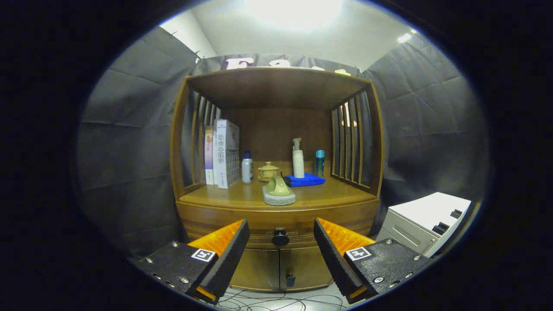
distance camera to the folded blue cloth at [304, 180] (centimeters): 48
farther from lens, the grey block at [278, 191] or the white pump bottle at [297, 158]: white pump bottle
measured distance the blue cap at [248, 155] to the teal bottle at [319, 163] (centimeters): 28
